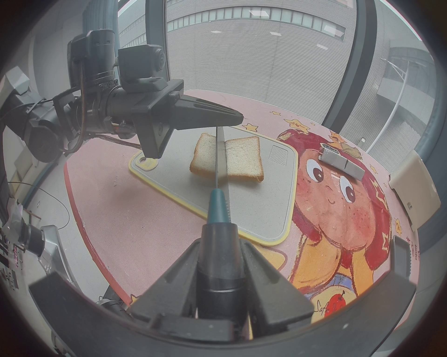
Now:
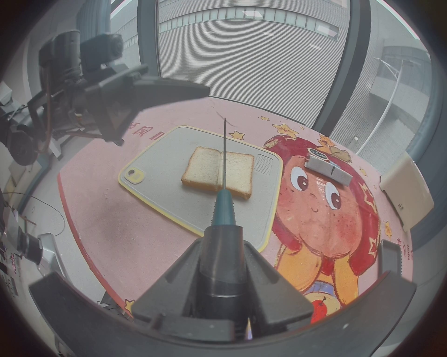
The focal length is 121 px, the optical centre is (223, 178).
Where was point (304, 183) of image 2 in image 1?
[319, 175]
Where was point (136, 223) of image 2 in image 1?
[147, 210]
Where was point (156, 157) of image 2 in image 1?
[169, 145]
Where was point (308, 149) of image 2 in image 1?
[320, 143]
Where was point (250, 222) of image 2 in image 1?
[270, 211]
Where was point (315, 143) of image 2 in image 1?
[327, 139]
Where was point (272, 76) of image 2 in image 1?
[281, 74]
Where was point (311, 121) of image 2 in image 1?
[319, 121]
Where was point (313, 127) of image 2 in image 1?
[322, 125]
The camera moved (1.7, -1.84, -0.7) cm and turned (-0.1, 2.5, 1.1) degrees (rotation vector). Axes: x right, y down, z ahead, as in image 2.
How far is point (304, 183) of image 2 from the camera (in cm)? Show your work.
In image 1: (319, 175)
Lens distortion: too large to triangulate
Depth by eye ≈ 19.9 cm
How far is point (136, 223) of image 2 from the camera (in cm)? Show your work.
In image 1: (147, 210)
Lens distortion: too large to triangulate
Depth by eye ≈ 13.2 cm
